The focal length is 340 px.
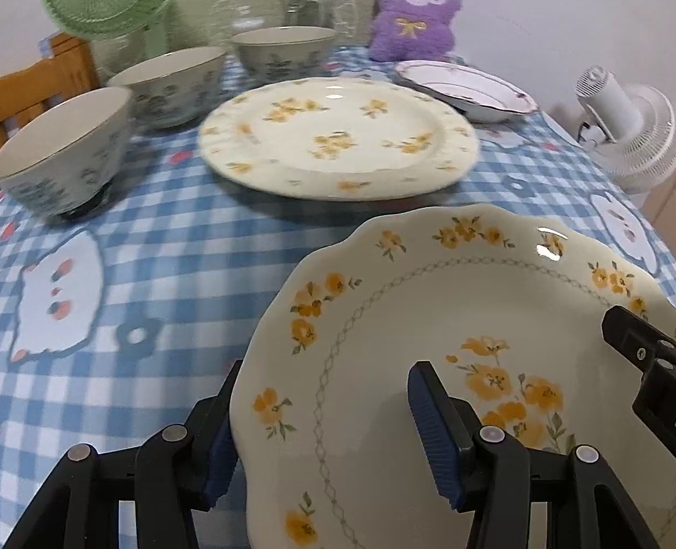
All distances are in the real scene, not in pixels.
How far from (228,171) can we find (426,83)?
1.059ft

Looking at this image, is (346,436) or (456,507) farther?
(346,436)

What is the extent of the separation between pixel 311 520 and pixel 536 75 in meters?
0.847

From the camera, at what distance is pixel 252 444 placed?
0.080 metres

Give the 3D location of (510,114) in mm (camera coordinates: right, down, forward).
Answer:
(176, -163, 289)

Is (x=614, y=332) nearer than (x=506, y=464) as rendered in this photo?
No

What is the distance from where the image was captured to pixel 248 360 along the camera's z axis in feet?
0.323

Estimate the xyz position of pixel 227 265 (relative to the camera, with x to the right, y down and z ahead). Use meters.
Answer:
(-0.059, -0.005, 0.177)

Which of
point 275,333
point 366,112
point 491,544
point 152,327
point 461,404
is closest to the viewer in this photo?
point 491,544

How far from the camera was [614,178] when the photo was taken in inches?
19.83

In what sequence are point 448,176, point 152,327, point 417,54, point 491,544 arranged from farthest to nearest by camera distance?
point 417,54 > point 448,176 > point 152,327 > point 491,544

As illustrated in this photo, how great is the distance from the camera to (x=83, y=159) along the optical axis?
157 mm

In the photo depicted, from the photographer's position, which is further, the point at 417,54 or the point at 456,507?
the point at 417,54

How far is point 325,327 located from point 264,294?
0.169ft

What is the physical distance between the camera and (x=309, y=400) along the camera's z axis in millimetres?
105

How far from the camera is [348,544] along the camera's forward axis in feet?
0.244

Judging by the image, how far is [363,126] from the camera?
0.275m

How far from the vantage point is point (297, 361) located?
0.362 ft

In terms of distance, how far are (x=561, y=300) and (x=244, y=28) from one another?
53.9cm

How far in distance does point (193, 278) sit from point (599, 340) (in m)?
0.212

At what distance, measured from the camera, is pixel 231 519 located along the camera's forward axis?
0.317 ft

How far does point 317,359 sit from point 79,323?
138 mm

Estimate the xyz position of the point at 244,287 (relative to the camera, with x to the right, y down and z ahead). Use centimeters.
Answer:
(-4.7, 0.6, 16.8)
